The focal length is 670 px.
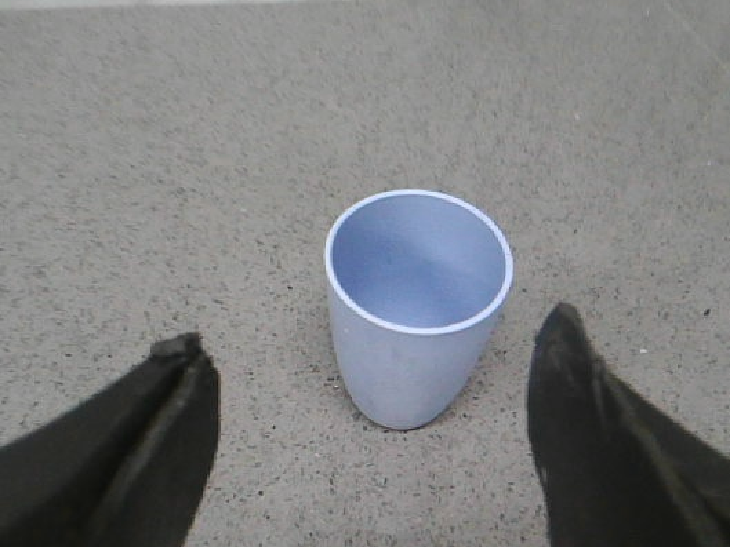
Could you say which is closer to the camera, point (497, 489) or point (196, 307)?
point (497, 489)

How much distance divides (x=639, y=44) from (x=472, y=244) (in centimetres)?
39.6

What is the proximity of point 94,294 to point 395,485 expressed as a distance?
0.200 meters

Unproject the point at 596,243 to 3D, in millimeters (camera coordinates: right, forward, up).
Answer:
(149, 432, 20)

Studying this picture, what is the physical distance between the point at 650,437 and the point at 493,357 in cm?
29.5

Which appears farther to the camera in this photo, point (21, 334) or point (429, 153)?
point (429, 153)

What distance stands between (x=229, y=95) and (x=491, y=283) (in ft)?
1.010

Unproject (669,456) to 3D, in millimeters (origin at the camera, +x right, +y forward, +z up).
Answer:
(35, 78, -21)

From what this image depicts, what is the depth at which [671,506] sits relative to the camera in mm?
75

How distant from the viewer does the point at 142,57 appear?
0.545 m

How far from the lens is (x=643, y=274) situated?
41.5cm

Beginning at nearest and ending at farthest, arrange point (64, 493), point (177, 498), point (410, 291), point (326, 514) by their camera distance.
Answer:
point (64, 493) → point (177, 498) → point (326, 514) → point (410, 291)

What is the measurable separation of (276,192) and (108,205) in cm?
10.6

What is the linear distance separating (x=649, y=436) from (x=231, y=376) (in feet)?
0.978

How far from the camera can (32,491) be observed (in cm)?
7.0

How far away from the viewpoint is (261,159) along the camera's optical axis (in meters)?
0.471

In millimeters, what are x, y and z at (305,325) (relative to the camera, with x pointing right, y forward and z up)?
(-33, 383, -29)

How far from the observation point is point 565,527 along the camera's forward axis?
0.100m

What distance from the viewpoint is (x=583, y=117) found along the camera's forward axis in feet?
1.698

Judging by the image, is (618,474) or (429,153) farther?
(429,153)

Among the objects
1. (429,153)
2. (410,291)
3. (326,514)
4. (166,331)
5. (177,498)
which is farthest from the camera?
(429,153)

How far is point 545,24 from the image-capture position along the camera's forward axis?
0.607 metres

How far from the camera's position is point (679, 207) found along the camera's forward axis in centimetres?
45.5
